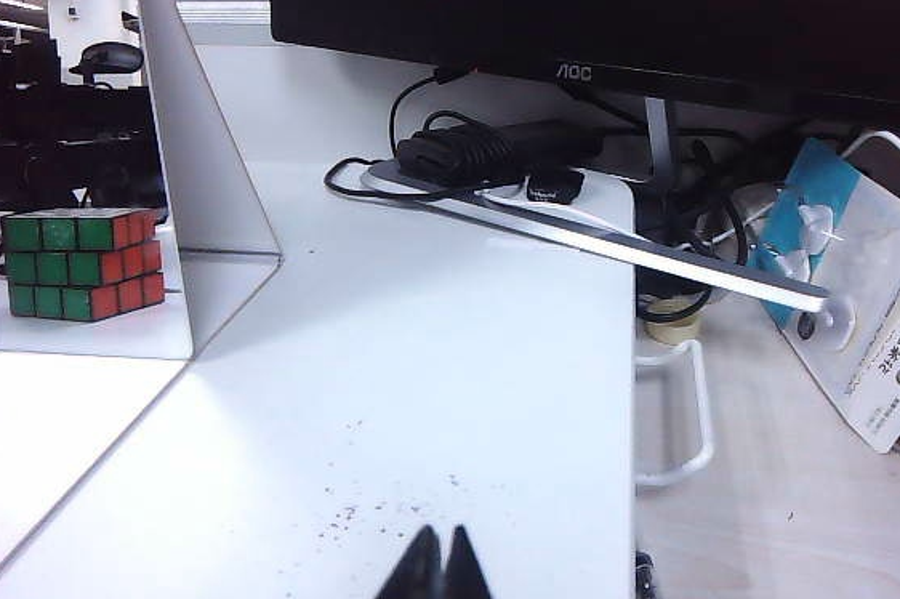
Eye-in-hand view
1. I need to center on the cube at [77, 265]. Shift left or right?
left
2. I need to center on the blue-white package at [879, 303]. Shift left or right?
right
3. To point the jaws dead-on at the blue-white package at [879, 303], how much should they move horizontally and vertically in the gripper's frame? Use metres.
right 0.196 m, down 0.142 m
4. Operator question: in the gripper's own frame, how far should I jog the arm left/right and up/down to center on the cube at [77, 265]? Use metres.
left 0.211 m, down 0.114 m
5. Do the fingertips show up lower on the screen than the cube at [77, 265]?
yes
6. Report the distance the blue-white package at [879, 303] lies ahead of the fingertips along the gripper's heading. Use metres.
0.254 m
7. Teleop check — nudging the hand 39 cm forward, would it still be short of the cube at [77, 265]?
no
